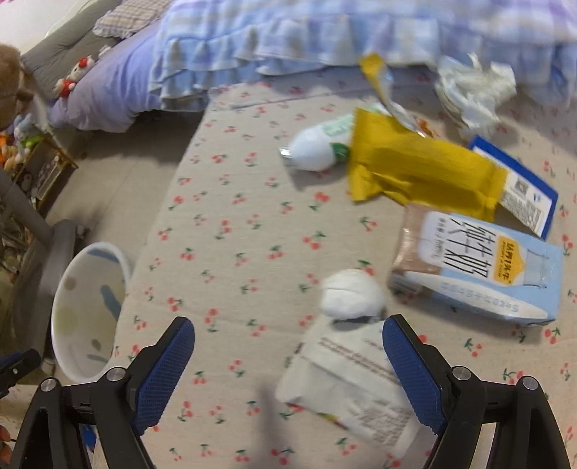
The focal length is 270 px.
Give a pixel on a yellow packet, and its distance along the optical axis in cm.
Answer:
(415,170), 17.1 cm

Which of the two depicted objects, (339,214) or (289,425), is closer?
(289,425)

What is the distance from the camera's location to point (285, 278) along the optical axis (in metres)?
0.196

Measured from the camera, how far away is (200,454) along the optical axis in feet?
0.492

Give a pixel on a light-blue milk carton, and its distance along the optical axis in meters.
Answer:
(487, 274), 0.125 meters

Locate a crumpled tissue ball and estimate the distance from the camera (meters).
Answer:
(350, 296), 0.145 meters

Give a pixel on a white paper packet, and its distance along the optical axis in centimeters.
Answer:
[346, 382], 14.0 centimeters

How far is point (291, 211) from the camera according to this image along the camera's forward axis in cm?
22.0

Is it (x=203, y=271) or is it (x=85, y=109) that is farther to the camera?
(x=85, y=109)

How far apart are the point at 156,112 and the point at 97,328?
102.9 centimetres

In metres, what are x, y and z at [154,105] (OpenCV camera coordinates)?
(-0.370, -0.376, 0.596)

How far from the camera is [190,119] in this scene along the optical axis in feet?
2.855

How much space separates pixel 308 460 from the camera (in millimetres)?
134

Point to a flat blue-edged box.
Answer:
(523,188)

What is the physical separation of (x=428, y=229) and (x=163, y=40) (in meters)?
0.493

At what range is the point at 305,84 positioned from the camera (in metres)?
0.286

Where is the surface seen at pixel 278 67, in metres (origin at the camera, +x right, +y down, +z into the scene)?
(-0.016, -0.215, 0.277)

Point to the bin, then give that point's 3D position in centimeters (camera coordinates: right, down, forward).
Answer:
(61,289), at (-33.6, 6.6, 28.5)

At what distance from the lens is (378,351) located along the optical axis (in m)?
0.141

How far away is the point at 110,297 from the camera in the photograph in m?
0.371

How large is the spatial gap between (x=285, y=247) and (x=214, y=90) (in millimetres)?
268

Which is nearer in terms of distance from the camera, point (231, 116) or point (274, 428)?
point (274, 428)

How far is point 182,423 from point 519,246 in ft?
0.886
